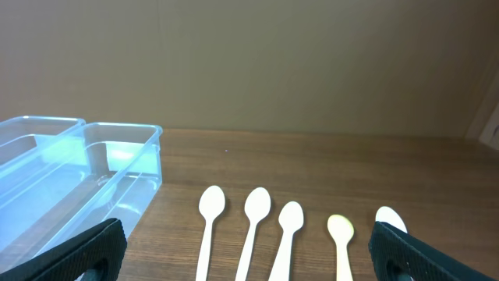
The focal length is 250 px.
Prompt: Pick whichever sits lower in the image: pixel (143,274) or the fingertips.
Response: Pixel (143,274).

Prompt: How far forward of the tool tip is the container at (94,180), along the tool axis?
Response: 289 millimeters.

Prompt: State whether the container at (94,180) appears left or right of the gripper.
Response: Left.

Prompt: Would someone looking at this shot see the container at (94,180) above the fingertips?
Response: Yes.

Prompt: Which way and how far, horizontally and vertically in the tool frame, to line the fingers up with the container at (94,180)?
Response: Left by 264 millimeters / down by 172 millimeters.

